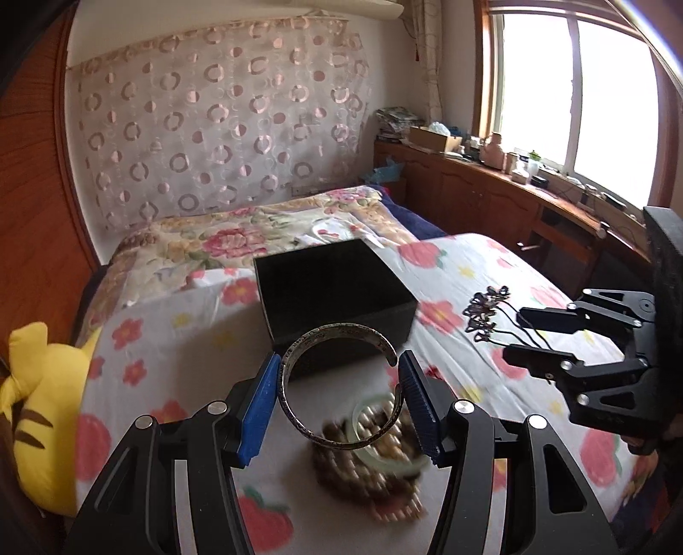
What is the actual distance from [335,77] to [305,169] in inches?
32.25

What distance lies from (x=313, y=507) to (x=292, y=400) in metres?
0.094

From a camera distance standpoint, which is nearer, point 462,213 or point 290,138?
point 462,213

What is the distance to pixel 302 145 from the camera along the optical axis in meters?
1.799

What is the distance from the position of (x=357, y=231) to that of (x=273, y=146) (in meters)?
1.218

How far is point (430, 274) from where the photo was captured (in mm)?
353

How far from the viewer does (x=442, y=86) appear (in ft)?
5.084

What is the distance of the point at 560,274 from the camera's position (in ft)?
3.831

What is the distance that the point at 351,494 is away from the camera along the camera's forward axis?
141 millimetres

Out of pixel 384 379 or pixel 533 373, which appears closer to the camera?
pixel 533 373

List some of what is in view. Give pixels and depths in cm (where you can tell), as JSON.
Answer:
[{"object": "silver cuff bracelet", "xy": [337, 342]}, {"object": "floral quilt", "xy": [239, 239], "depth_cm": 100.0}, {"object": "yellow plush toy", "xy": [39, 410]}, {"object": "comb", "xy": [487, 312]}, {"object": "open black box", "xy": [333, 286], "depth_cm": 31.3}]

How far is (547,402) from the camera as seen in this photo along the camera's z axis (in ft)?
0.612

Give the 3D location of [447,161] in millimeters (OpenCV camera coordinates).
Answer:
(681, -829, 1444)

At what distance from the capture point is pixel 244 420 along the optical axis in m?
0.071

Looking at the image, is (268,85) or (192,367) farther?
(268,85)

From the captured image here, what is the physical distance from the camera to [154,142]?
1267mm

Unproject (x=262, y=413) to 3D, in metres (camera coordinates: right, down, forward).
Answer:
(-0.029, 0.045, 0.086)

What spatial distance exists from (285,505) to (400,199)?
199.0 centimetres
